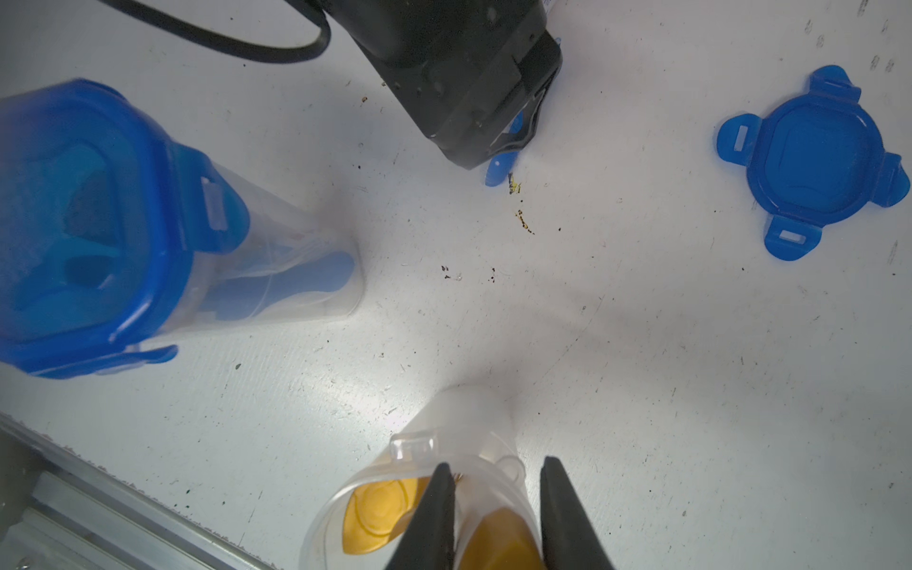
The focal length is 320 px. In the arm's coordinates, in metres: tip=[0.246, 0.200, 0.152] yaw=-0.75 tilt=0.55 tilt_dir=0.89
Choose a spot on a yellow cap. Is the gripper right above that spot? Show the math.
Yellow cap: at (493, 537)
Going straight down, the gripper lands at: (483, 480)
Gap right in the picture ≈ 0.003 m
Gap up in the picture ≈ -0.004 m
Picture right, in the arm's axes = (cos(yaw), sin(yaw)) = (cos(-0.75), sin(-0.75)) = (0.732, -0.682)
Picture up, in the arm's axes = (-sin(yaw), cos(yaw)) = (0.682, 0.732)
Move = gap right × picture right + gap up × picture up = 0.003 × (0.732, -0.682) + (-0.004) × (0.682, 0.732) = (-0.001, -0.005) m
Target = tip + move = (0.246, 0.200) + (-0.001, -0.005) = (0.245, 0.195) m
Distance to move = √((-0.001)² + (-0.005)²) = 0.005 m
Lined up (within 0.02 m)? 0.005 < 0.02, so yes
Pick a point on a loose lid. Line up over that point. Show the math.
Loose lid: at (815, 158)
Going straight down, the gripper lands at: (483, 480)
Gap right in the picture ≈ 0.223 m
Gap up in the picture ≈ 0.153 m
Picture right, in the arm's axes = (cos(yaw), sin(yaw)) = (cos(-0.75), sin(-0.75)) = (0.732, -0.682)
Picture up, in the arm's axes = (-sin(yaw), cos(yaw)) = (0.682, 0.732)
Move = gap right × picture right + gap up × picture up = 0.223 × (0.732, -0.682) + 0.153 × (0.682, 0.732) = (0.268, -0.040) m
Target = tip + move = (0.246, 0.200) + (0.268, -0.040) = (0.514, 0.160) m
Distance to move = √(0.268² + (-0.040)²) = 0.271 m
Lined up before the move (within 0.02 m)? 0.271 ≥ 0.02, so no
